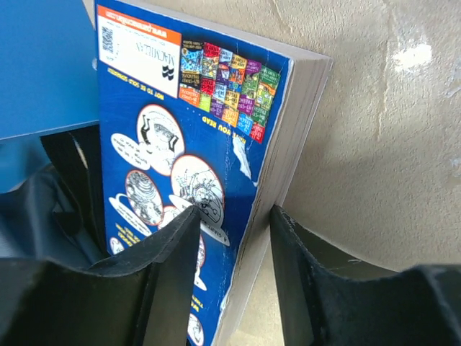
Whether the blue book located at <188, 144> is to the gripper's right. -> No.
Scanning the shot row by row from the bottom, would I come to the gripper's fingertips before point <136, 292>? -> No.
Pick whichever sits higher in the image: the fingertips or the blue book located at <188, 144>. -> The blue book located at <188, 144> is higher in the image.
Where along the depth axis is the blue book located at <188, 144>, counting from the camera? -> Depth: 5.3 in.
